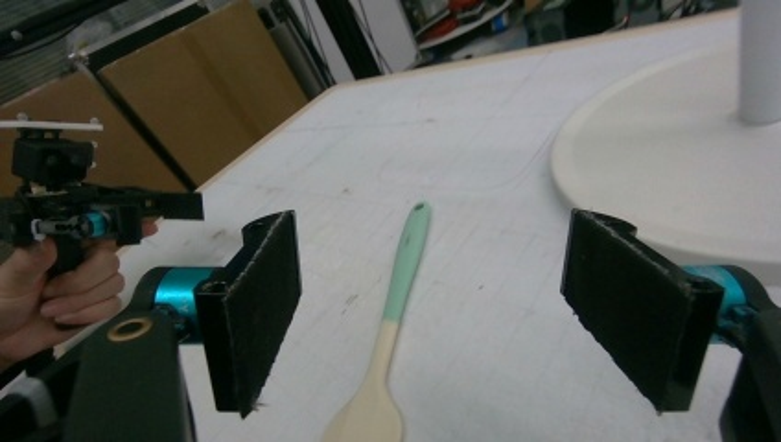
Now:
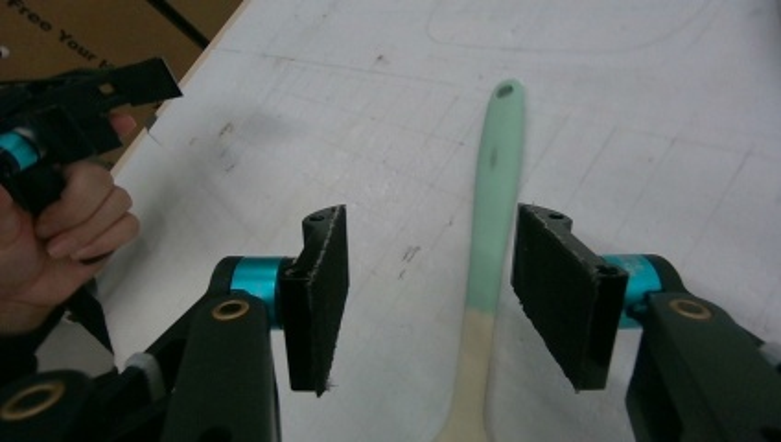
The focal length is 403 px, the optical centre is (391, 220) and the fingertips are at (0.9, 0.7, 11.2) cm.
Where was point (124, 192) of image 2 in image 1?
[121, 278]
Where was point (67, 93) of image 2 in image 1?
[128, 199]
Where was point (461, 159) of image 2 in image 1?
[390, 245]
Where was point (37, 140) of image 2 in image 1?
[110, 222]
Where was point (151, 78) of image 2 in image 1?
[187, 203]
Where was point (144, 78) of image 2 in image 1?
[181, 202]
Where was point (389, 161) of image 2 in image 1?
[344, 248]
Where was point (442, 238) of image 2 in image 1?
[373, 289]
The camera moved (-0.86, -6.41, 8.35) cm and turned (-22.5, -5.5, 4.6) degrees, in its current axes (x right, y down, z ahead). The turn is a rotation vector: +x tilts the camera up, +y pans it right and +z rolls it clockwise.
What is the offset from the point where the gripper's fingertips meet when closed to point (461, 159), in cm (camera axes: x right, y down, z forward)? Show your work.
Same point in image 1: (390, 245)
Lens distortion: small
With the camera's turn undone = (390, 245) rotated by (22.5, 5.5, -4.6) degrees = (426, 80)
Shift in y = 80 - 159 = -79 px
Pixels from centre = 80 - 220 = -140 px
Depth = (focal length * move down - pixels from centre * move ahead) / shift = (403 * (-6.41) - (-140) * 8.35) / (-79) = (-2583.23 - (-1169)) / (-79) = -1414.23 / (-79) = 17.9 cm
Right of the camera = (x - centre x) * depth / focal length = (461 - 391) * 17.9 / 403 = 3.1 cm
Down from the camera = (y - centre y) * depth / focal length = (159 - 220) * 17.9 / 403 = -2.7 cm
Offset = (right, down, depth) - fingertips = (3.1, -2.7, 17.9) - (0.9, 0.7, 11.2) = (2.2, -3.4, 6.7) cm
Would closing now pinch that exact spot? no
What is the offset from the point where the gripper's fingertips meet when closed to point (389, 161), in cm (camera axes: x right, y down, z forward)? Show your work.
Same point in image 1: (344, 248)
Lens distortion: small
With the camera's turn undone = (344, 248) rotated by (22.5, 5.5, -4.6) degrees = (378, 88)
Shift in y = 88 - 161 = -73 px
Pixels from centre = 88 - 220 = -132 px
Depth = (focal length * move down - pixels from centre * move ahead) / shift = (403 * (-6.41) - (-132) * 8.35) / (-73) = (-2583.23 - (-1102.2)) / (-73) = -1481.03 / (-73) = 20.3 cm
Right of the camera = (x - centre x) * depth / focal length = (389 - 391) * 20.3 / 403 = -0.1 cm
Down from the camera = (y - centre y) * depth / focal length = (161 - 220) * 20.3 / 403 = -3.0 cm
Offset = (right, down, depth) - fingertips = (-0.1, -3.0, 20.3) - (0.9, 0.7, 11.2) = (-1.0, -3.7, 9.1) cm
Would closing now pinch that exact spot? no
